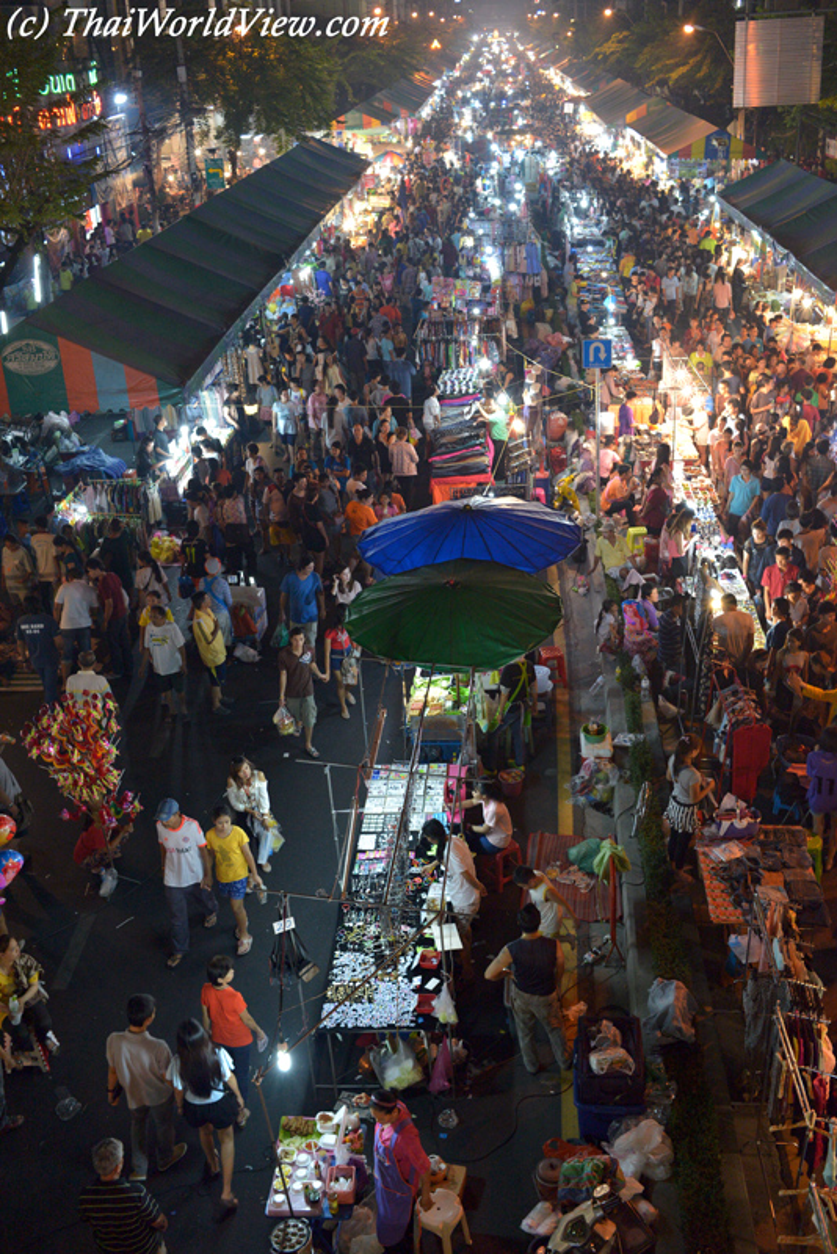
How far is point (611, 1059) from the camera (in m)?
6.082
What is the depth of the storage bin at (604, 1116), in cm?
613.7
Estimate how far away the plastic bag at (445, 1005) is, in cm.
689.8
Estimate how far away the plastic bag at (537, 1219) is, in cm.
561.3
